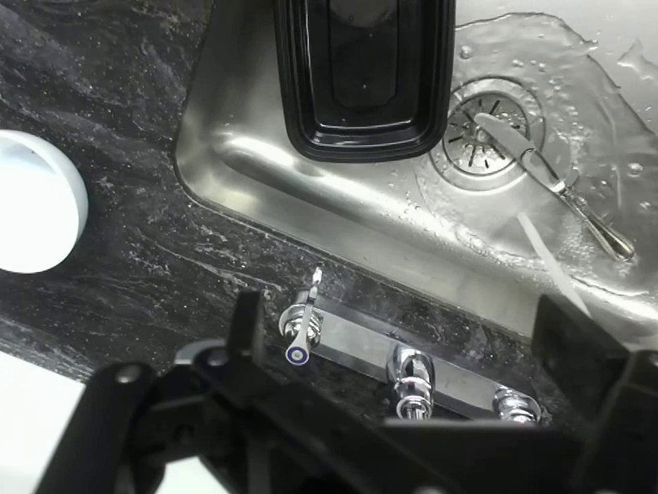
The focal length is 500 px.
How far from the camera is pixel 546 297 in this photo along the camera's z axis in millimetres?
157

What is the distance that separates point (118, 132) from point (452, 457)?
0.382m

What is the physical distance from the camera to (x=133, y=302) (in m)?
0.459

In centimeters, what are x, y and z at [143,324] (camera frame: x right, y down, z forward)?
(-16.6, 7.0, 44.4)

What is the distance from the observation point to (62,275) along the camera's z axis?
1.466ft

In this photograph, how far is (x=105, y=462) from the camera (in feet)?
0.267

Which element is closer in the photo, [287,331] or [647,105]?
[287,331]

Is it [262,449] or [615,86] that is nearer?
[262,449]

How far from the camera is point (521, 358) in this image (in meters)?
0.455

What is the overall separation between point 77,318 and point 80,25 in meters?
0.230

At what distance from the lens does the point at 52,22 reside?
0.364 meters

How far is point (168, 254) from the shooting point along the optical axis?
1.434 ft

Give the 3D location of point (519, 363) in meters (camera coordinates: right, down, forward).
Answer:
(0.170, 0.104, 0.456)

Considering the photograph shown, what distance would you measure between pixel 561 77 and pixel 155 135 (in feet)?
1.249

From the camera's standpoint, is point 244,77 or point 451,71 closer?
point 451,71

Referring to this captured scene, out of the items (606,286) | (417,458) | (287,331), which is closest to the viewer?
(417,458)

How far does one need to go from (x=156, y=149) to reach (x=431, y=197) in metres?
0.292

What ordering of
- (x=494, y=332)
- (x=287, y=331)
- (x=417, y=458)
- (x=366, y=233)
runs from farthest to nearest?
(x=366, y=233) → (x=494, y=332) → (x=287, y=331) → (x=417, y=458)

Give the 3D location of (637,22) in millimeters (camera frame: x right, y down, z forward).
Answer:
(277, -202, 464)

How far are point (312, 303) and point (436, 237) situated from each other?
19.1cm

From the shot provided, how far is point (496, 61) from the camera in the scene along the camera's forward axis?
49.3 cm

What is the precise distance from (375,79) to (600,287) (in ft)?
1.107

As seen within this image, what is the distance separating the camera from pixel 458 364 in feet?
1.494
